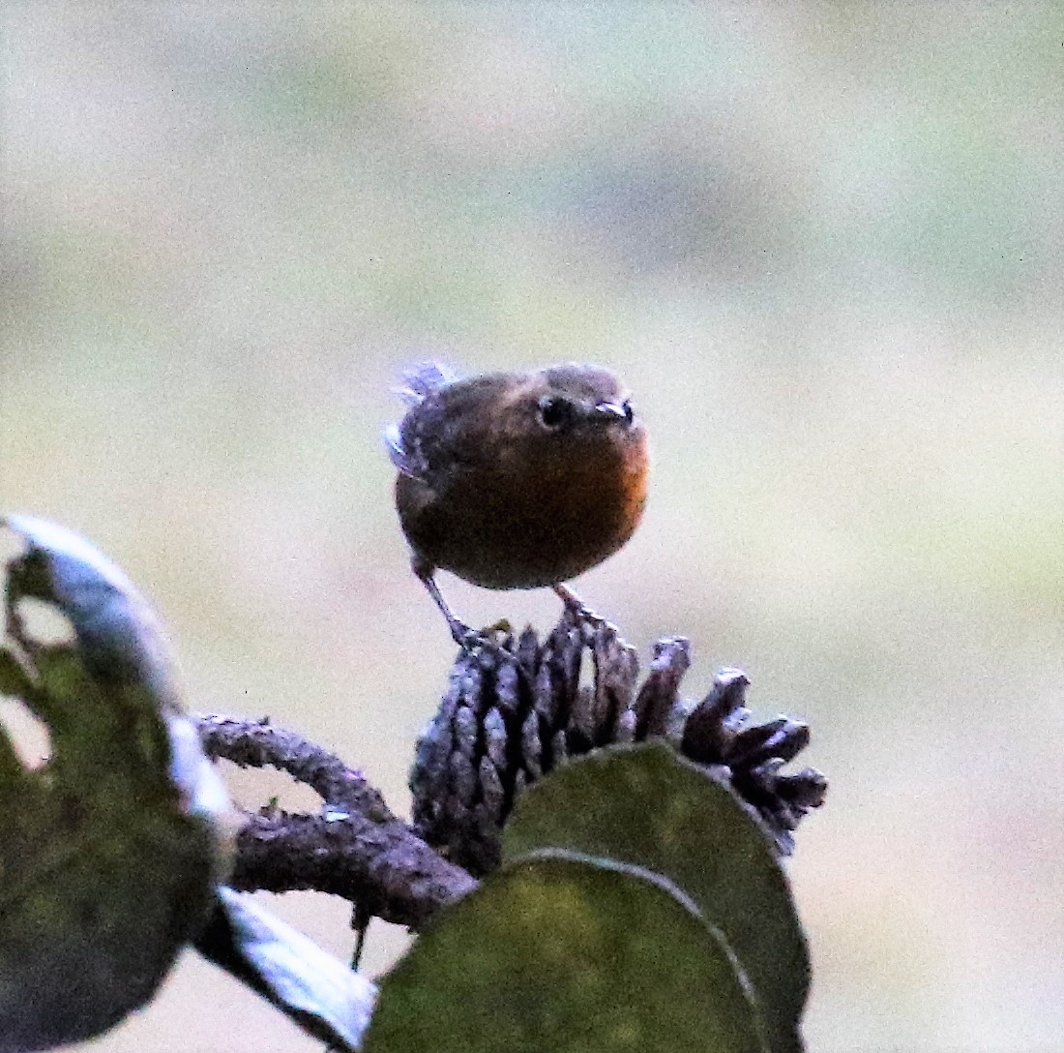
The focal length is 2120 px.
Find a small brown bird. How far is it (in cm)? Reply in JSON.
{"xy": [517, 476], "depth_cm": 52.4}
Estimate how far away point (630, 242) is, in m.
0.568
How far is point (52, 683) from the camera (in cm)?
30.7
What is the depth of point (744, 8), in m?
0.569
